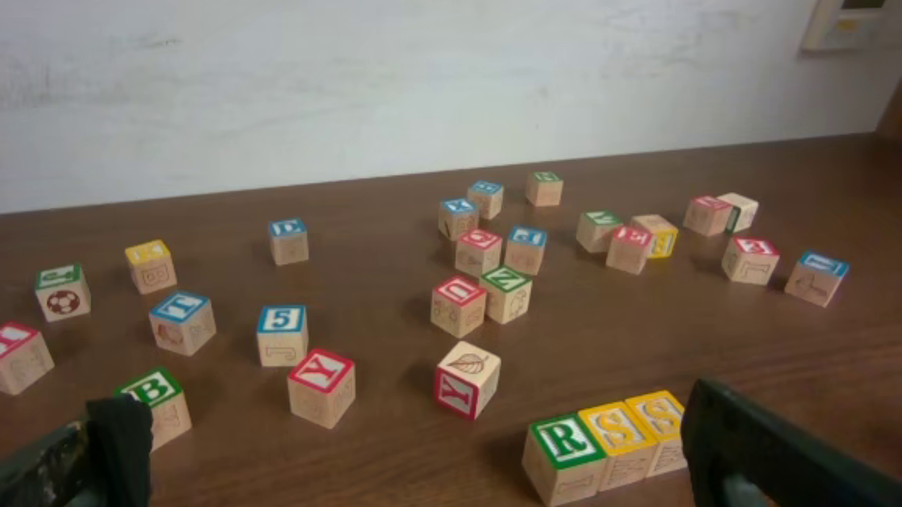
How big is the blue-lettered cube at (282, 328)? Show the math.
Actual span ≈ 4.1 cm
Endpoints: (282, 305), (282, 365)
Span in the image = 365 - 305 = 60 px
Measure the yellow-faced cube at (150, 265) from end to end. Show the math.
Actual span ≈ 3.8 cm
Endpoints: (145, 244), (157, 288)
Span in the image = √((157 - 145)² + (288 - 244)²) = 46 px
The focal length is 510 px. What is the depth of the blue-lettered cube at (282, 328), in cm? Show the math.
Depth = focal length × actual span / span in the image = 510 × 4.1 / 60 = 34.9 cm
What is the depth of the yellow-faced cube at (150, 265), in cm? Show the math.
Depth = focal length × actual span / span in the image = 510 × 3.8 / 46 = 42.1 cm
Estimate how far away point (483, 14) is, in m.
0.592
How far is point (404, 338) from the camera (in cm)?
38.0
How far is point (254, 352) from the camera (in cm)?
36.3
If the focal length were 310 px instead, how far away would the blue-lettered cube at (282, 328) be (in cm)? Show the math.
Depth = focal length × actual span / span in the image = 310 × 4.1 / 60 = 21.2 cm
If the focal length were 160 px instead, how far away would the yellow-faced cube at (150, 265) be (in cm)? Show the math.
Depth = focal length × actual span / span in the image = 160 × 3.8 / 46 = 13.2 cm
